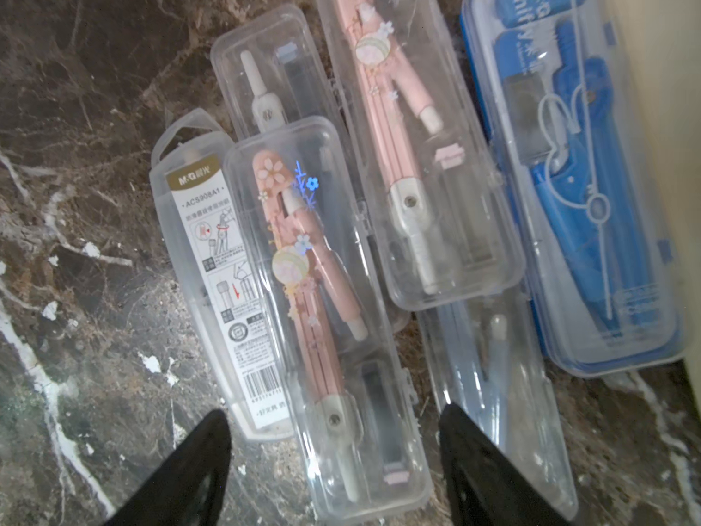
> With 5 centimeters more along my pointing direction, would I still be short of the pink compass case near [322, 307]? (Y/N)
N
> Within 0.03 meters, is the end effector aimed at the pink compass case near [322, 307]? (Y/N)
Y
